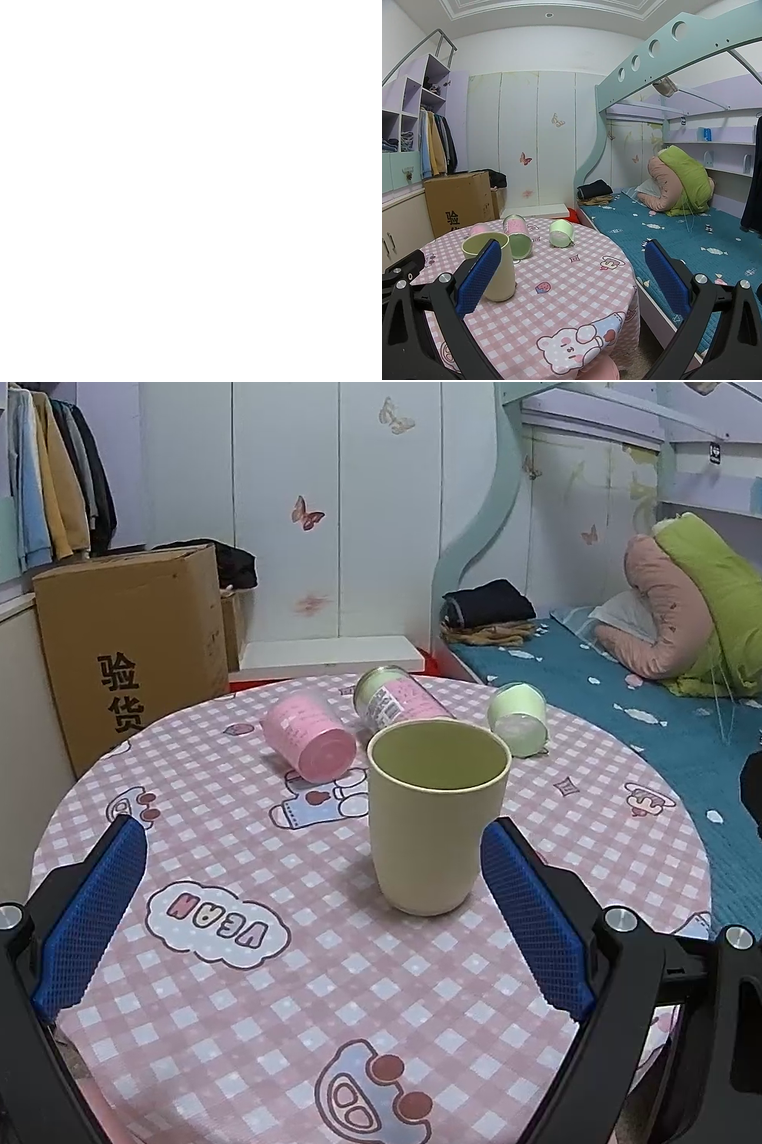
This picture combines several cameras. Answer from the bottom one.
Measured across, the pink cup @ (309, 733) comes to 5.6 cm.
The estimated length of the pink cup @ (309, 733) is 8.5 cm.
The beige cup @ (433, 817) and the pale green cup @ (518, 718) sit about 22.9 cm from each other.
